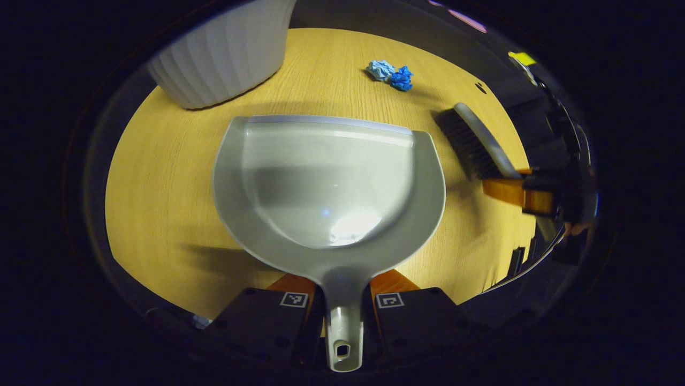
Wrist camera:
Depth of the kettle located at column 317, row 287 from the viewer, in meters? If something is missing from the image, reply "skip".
skip
Is the point at column 375, row 303 less than 0.14 meters from the camera? Answer yes or no.
Yes.
I wonder if the point at column 270, row 287 is further away from the camera than the point at column 418, row 135. Answer yes or no.
No.
Quick check: how far is the point at column 298, row 101 from the pale grey plastic dustpan located at column 327, row 183, in meters? If something is missing from the image, reply "skip".
0.127 meters.
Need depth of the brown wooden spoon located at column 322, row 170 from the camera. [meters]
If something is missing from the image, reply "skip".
skip
